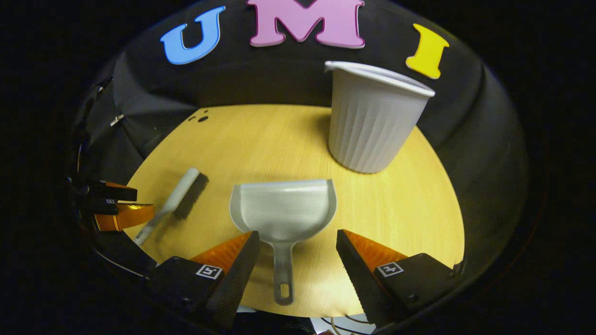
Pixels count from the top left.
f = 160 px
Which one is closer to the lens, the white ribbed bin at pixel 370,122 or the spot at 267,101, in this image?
The white ribbed bin at pixel 370,122 is closer to the camera.
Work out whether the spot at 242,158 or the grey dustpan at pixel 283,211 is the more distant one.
The farther one is the spot at 242,158.
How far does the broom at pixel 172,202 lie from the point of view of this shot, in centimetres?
Approximately 21.6 cm.
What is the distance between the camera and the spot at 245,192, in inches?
Roughly 11.5 in.
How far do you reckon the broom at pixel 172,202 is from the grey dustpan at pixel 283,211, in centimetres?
22.2 cm or so.
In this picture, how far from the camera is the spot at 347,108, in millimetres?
Roughly 262 mm.
